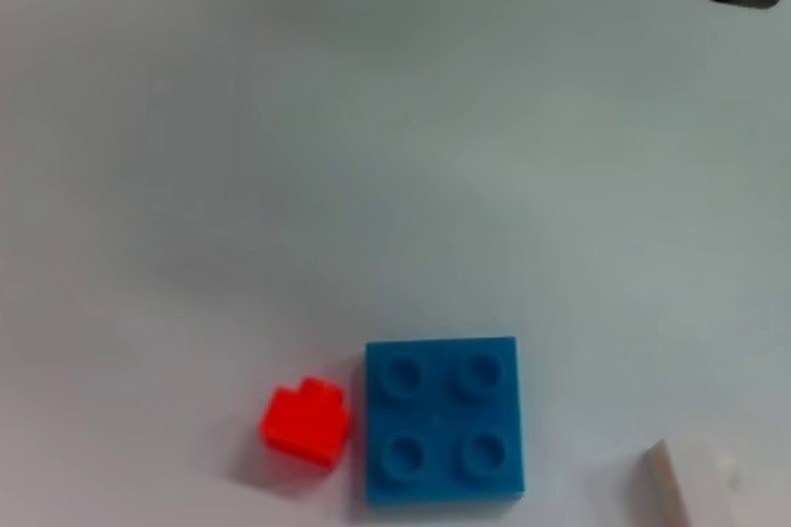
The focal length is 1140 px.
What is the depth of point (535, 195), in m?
0.26
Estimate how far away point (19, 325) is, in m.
0.24
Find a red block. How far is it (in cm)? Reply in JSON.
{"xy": [306, 421], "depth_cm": 22.0}
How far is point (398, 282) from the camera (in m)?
0.25
